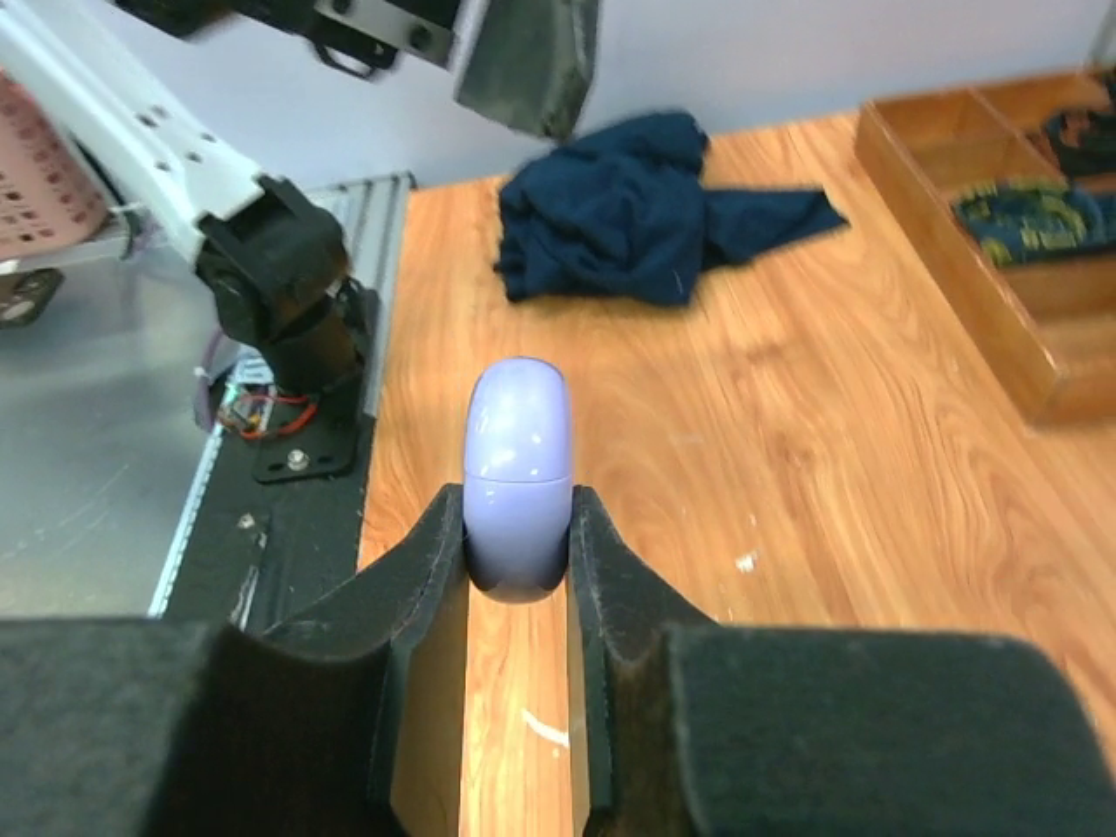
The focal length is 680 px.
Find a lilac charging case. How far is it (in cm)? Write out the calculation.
Location: (520, 422)
Endpoints: (518, 358), (518, 600)
Span in the image = 600 − 358 = 242 px
Physical span ≈ 4.4 cm
Distance = focal length × physical span / span in the image = 680 × 4.4 / 242 = 12.4 cm
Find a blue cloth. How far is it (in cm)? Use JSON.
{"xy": [611, 217], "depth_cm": 51.2}
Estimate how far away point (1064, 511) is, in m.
0.36
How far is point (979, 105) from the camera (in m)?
0.57
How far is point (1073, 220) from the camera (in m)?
0.45
